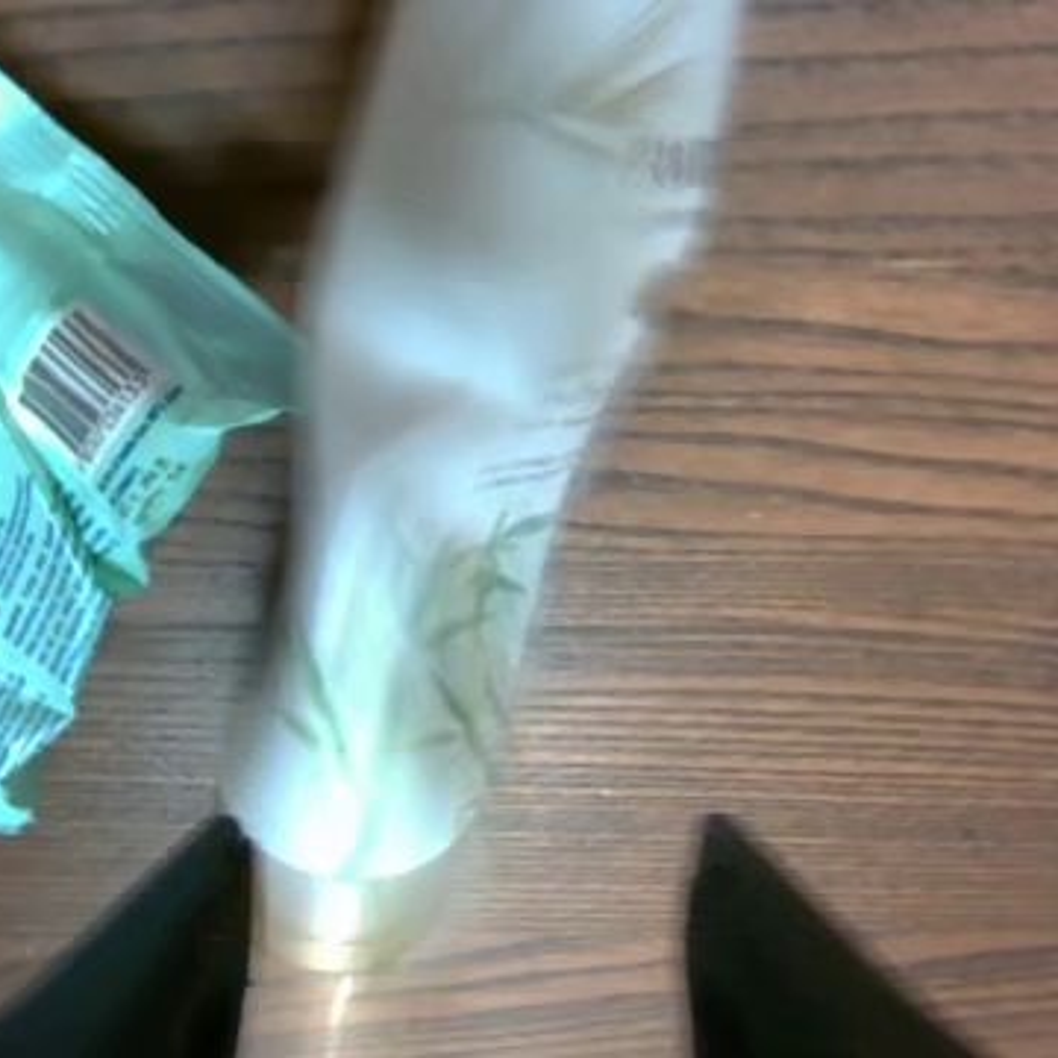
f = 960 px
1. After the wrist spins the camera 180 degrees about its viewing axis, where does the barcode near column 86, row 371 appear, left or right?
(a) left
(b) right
(b) right
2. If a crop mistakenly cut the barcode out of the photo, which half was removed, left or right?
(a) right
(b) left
(b) left
